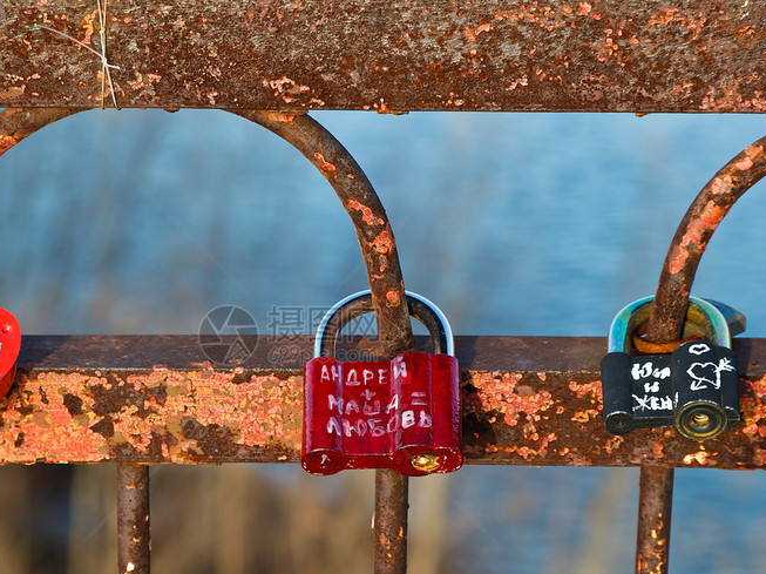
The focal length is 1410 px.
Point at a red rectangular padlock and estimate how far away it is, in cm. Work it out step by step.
Pixel: (383, 413)
Edge pixels: (305, 413), (460, 411)
Size in pixels = √((460 − 305)² + (413 − 411)²) = 155 px
Actual size ≈ 5.9 cm
Depth = focal length × actual size / size in pixels = 1410 × 5.9 / 155 = 53.7 cm
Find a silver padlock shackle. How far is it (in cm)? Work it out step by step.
Pixel: (367, 306)
Edge pixels: (322, 321), (449, 323)
Size in pixels = √((449 − 322)² + (323 − 321)²) = 127 px
Actual size ≈ 5.1 cm
Depth = focal length × actual size / size in pixels = 1410 × 5.1 / 127 = 56.6 cm
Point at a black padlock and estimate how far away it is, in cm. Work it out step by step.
Pixel: (673, 375)
Edge pixels: (602, 393), (733, 359)
Size in pixels = √((733 − 602)² + (393 − 359)²) = 135 px
Actual size ≈ 5.1 cm
Depth = focal length × actual size / size in pixels = 1410 × 5.1 / 135 = 53.3 cm
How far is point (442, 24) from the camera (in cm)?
48.2
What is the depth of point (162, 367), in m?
0.55
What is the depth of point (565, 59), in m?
0.48
